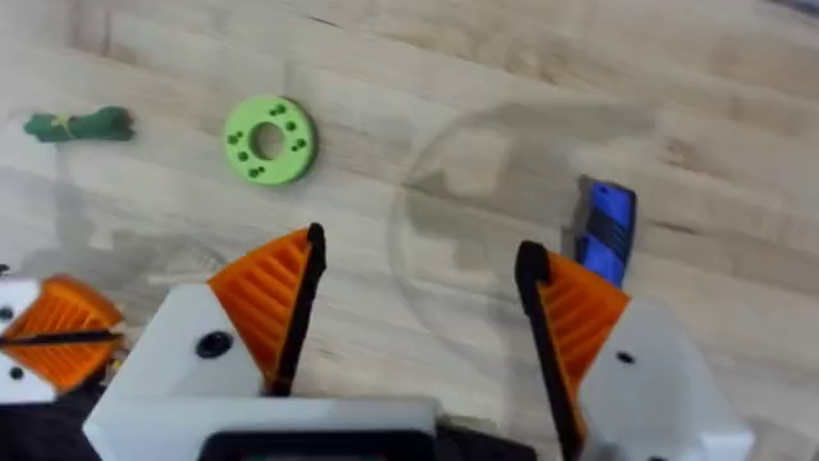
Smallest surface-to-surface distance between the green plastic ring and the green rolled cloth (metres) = 0.103
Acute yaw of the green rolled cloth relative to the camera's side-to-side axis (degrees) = 2
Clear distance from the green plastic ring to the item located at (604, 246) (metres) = 0.263
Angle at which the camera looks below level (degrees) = 78
